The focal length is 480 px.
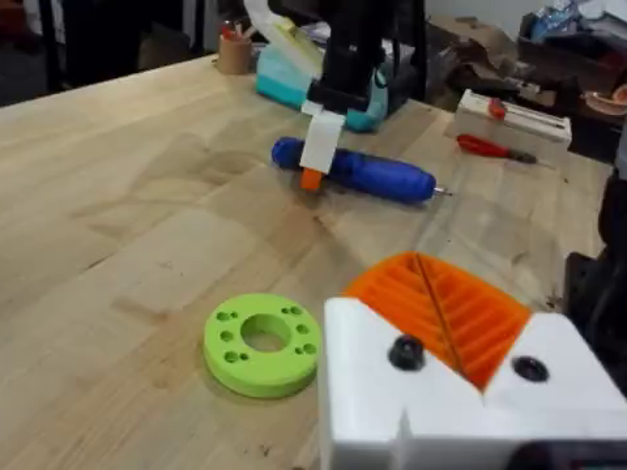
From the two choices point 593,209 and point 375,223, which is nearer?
point 375,223

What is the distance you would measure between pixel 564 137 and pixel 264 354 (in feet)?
2.074

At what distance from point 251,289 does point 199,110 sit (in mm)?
363

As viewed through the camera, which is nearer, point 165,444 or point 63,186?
point 165,444

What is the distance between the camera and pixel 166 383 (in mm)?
314

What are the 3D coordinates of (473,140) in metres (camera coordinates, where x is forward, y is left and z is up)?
(0.744, -0.247, 0.146)

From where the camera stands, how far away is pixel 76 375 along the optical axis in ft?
1.003

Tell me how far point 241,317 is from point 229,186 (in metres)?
0.210

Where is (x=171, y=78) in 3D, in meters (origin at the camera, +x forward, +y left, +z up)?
(0.740, 0.222, 0.244)

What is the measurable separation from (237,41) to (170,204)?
43.5 centimetres

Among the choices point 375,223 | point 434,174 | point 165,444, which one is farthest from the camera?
point 434,174

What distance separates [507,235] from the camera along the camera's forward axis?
1.802 ft

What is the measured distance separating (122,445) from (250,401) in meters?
0.081

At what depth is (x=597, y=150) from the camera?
1110 millimetres

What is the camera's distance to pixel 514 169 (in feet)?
2.330

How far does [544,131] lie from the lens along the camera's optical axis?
73.6 cm

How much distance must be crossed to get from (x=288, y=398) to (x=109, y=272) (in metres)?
0.182

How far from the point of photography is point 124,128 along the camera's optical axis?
58.3cm

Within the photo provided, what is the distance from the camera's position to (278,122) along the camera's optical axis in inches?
26.95

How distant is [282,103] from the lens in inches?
29.51

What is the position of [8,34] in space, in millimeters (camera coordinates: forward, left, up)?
(2688, 1746, 1147)

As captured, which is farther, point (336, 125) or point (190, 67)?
point (190, 67)

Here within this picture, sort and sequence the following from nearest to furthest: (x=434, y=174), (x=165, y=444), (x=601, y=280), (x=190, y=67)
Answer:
1. (x=165, y=444)
2. (x=601, y=280)
3. (x=434, y=174)
4. (x=190, y=67)
